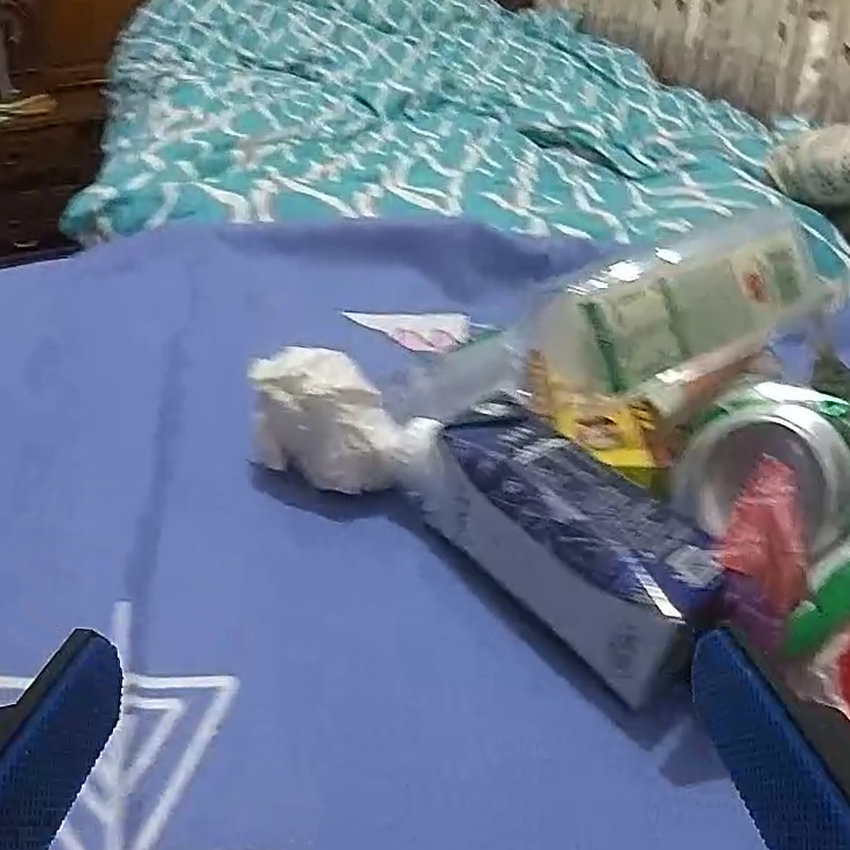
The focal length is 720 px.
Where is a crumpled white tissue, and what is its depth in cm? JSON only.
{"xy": [320, 416], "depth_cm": 27.3}
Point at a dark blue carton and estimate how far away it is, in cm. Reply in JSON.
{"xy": [560, 545], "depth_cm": 21.8}
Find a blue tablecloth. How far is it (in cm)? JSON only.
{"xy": [315, 687], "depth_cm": 21.3}
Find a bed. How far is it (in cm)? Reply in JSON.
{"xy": [384, 125], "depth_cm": 107.8}
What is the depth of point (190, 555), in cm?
25.3
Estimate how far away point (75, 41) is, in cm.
161.4
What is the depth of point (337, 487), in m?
0.284
